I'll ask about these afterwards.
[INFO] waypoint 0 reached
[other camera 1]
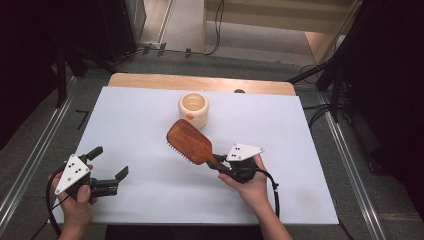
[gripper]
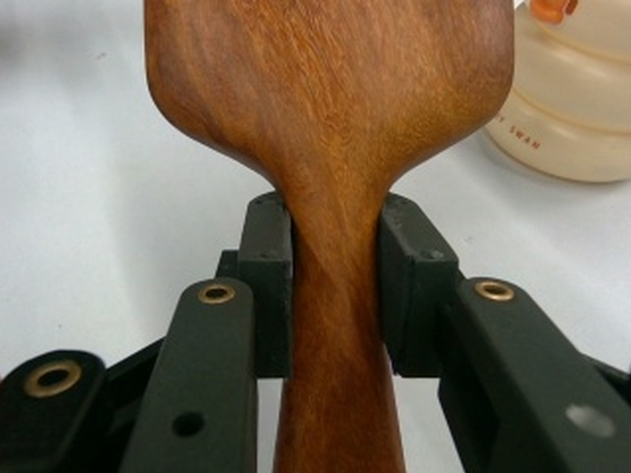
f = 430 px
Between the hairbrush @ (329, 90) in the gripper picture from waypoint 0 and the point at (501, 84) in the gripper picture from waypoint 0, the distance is 40 mm.
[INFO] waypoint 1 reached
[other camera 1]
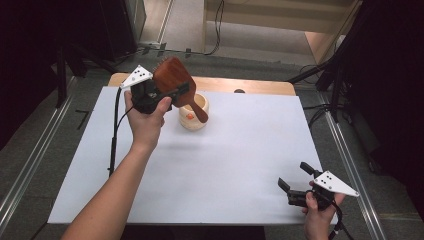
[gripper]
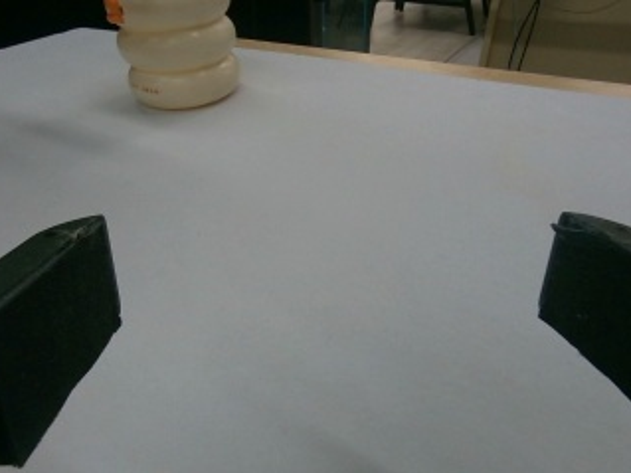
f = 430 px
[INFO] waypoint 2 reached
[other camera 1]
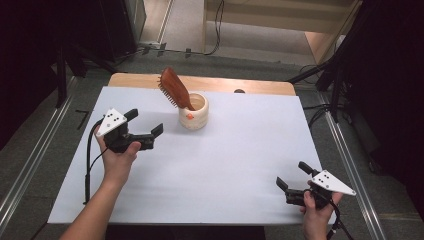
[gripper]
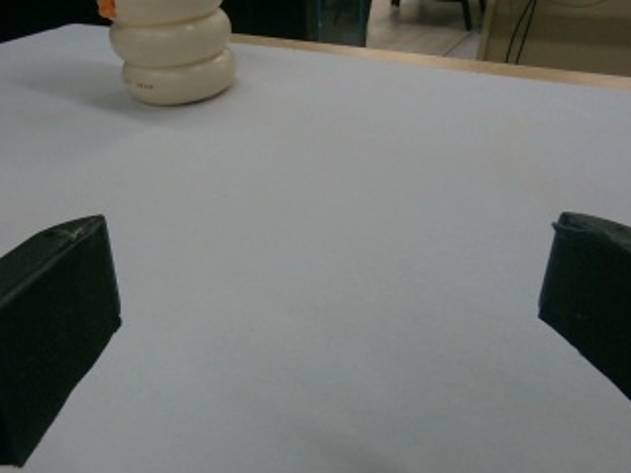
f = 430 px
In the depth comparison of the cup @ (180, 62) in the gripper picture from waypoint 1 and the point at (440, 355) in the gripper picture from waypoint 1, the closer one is the point at (440, 355) in the gripper picture from waypoint 1.
